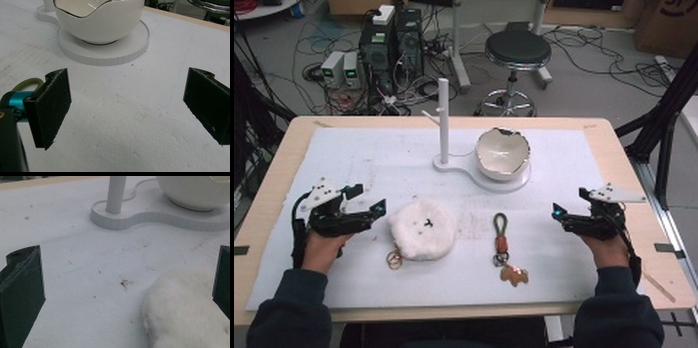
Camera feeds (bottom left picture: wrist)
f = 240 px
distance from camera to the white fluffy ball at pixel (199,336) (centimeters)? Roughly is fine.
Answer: roughly 17 centimeters
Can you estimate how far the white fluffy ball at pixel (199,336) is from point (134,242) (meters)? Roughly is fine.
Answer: roughly 0.15 meters
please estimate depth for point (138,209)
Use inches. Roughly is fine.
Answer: roughly 13 inches
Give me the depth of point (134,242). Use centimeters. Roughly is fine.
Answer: roughly 29 centimeters
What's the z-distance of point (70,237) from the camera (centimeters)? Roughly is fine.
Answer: roughly 28 centimeters
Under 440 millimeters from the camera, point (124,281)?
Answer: yes
